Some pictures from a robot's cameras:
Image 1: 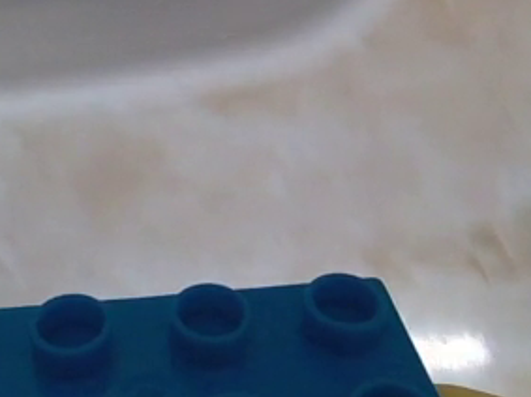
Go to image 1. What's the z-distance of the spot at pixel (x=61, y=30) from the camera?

Approximately 20.3 cm

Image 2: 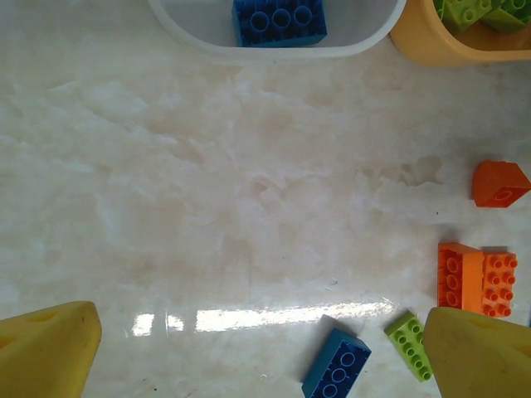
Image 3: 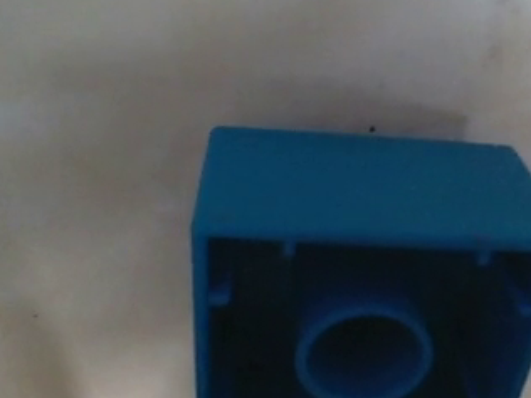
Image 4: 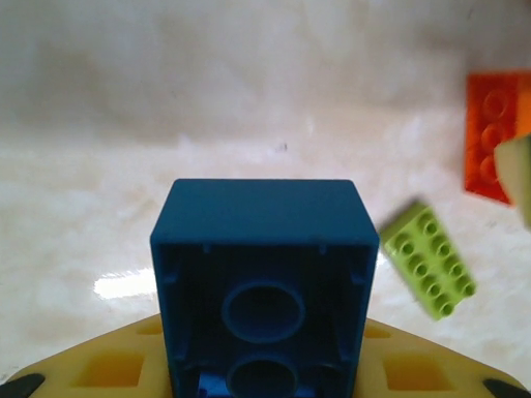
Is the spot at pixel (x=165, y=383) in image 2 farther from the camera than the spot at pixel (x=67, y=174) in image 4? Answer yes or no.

Yes

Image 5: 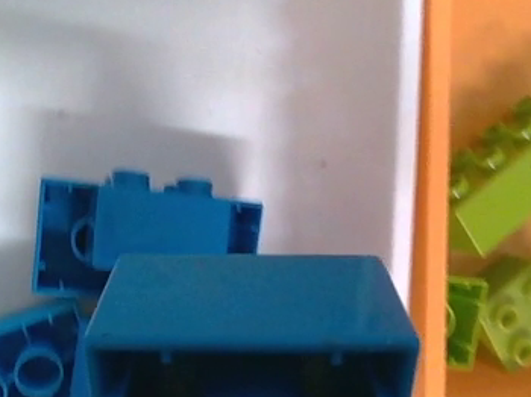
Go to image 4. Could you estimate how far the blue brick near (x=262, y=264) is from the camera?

Approximately 6.2 cm

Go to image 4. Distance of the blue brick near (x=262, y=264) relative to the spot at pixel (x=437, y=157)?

Approximately 17.8 cm

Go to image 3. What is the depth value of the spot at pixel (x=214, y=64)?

Approximately 6.9 cm

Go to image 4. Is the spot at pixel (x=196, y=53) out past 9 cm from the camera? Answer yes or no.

Yes

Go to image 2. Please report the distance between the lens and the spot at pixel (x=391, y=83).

Approximately 27.6 cm

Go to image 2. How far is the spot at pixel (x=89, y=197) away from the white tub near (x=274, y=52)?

Approximately 17.4 cm

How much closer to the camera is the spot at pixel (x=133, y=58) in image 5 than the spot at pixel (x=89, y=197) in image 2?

6.3 cm

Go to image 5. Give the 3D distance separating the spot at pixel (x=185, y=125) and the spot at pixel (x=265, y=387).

Approximately 14.3 cm

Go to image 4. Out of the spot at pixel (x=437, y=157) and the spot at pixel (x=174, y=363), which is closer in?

The spot at pixel (x=174, y=363)

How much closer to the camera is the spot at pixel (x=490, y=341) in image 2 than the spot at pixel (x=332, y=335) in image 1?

2.2 cm

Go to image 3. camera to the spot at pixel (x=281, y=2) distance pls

Approximately 6.6 cm

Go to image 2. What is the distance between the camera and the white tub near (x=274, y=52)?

Approximately 19.4 cm

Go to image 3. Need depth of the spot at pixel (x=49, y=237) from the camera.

Approximately 8.0 cm

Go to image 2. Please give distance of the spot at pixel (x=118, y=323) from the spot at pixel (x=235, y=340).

Approximately 9.9 cm

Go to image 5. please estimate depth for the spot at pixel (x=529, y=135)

Approximately 20.3 cm

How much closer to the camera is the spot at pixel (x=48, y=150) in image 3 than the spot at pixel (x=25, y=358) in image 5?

8.5 cm

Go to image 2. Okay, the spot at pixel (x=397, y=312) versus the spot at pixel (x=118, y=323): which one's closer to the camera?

The spot at pixel (x=118, y=323)

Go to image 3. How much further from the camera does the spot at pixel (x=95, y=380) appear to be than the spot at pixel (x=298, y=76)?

Approximately 2.2 cm

